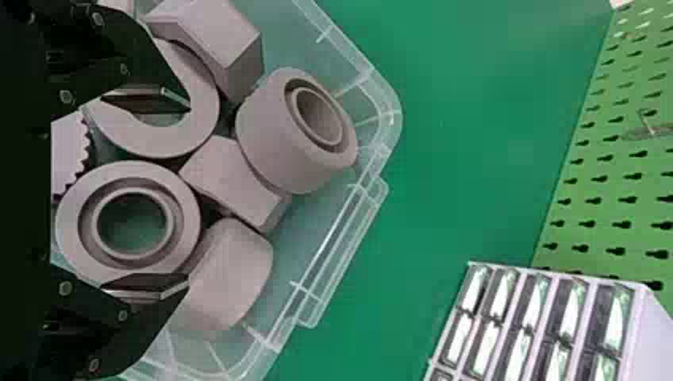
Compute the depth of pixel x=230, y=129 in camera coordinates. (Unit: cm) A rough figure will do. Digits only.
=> 35
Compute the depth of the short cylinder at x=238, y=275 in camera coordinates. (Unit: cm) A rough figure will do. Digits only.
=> 26
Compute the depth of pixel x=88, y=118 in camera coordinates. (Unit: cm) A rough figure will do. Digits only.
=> 29
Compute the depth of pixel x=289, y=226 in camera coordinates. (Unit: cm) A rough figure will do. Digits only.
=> 32
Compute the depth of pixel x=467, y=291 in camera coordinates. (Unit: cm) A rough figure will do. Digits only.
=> 50
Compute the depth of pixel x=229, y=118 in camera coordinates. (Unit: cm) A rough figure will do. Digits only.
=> 35
